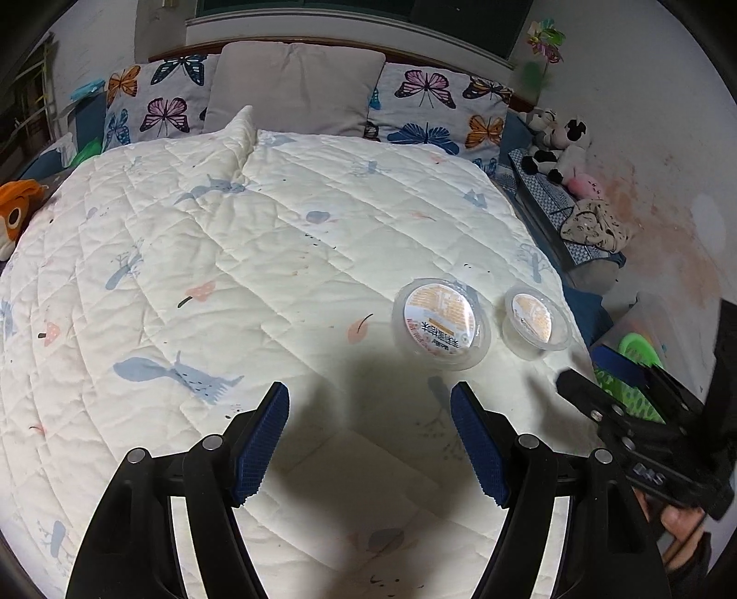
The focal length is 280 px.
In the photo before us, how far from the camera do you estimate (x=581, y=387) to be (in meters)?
0.130

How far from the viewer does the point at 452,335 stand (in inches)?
7.18

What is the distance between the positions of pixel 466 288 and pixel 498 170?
1.146 meters

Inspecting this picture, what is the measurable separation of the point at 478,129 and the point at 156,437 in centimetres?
119.3

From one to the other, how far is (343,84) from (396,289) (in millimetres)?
886

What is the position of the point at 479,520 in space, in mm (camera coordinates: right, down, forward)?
(75, 138, 141)

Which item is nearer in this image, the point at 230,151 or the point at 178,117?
the point at 230,151

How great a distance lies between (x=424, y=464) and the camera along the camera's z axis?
6.24 inches

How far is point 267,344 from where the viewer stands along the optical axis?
181mm

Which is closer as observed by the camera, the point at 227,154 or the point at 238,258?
the point at 238,258

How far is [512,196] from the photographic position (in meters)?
1.091

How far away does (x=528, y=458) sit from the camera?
6.5cm

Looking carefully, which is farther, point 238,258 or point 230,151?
point 230,151

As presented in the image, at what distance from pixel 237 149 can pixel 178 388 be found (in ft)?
0.919

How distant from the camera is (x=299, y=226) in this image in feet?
0.805

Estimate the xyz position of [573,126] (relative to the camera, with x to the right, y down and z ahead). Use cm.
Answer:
(84.8, -76.9, 74.1)

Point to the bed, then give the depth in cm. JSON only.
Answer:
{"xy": [230, 258], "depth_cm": 21.0}

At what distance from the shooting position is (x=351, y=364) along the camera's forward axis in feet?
0.610
